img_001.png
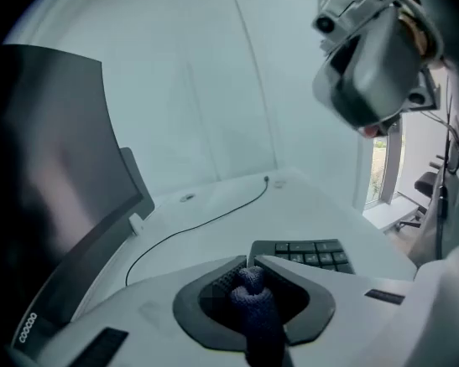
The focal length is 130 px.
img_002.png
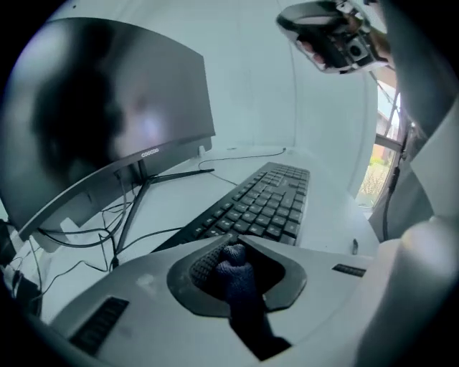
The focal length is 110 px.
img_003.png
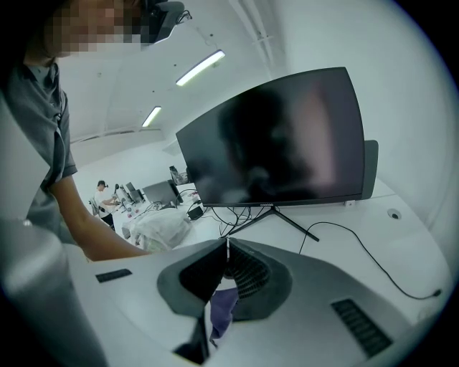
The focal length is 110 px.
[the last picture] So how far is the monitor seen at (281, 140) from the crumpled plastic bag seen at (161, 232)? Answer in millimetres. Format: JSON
{"value_mm": 560}
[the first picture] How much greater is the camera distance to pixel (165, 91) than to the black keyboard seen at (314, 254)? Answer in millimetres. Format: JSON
{"value_mm": 383}
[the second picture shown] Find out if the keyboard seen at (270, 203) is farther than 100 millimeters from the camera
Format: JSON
{"value": true}
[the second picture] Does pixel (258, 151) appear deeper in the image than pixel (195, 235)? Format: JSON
{"value": true}
